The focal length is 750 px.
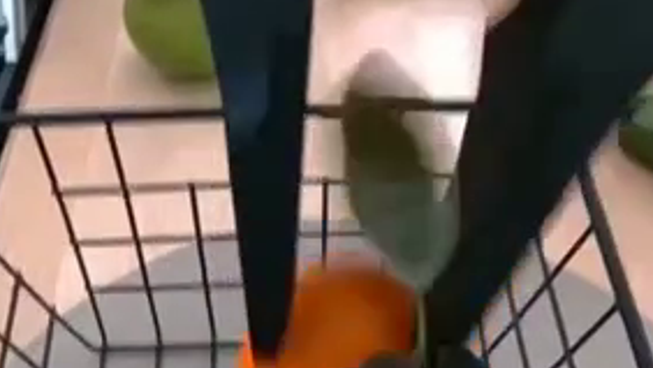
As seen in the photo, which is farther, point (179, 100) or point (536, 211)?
point (179, 100)

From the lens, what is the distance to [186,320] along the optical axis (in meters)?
0.354

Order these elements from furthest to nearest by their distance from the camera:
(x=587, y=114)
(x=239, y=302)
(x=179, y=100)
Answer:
1. (x=179, y=100)
2. (x=239, y=302)
3. (x=587, y=114)

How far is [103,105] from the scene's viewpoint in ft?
1.491

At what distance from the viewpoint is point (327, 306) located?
0.125 m

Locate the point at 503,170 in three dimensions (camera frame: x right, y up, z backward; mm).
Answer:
(26, 2, -112)

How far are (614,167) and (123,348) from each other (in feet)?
0.919

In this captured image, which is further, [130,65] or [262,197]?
[130,65]

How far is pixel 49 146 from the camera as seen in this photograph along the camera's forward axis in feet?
1.413

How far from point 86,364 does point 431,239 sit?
26.2cm

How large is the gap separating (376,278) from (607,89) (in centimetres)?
4.7

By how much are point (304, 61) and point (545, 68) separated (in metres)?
0.034

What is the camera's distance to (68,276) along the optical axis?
372 millimetres

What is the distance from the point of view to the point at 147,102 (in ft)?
1.493

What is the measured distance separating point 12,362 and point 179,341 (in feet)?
0.254

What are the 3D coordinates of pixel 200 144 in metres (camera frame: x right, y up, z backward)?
(-0.072, 0.022, -0.433)

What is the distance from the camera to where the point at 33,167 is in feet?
1.380

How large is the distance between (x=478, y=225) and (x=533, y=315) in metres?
0.259

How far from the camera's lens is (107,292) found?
0.343 metres

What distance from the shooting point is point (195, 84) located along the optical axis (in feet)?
1.527

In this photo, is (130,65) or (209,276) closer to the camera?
(209,276)

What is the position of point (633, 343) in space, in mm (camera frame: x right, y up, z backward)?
(89, -46, -213)

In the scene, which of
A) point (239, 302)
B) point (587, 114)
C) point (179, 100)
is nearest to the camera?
point (587, 114)
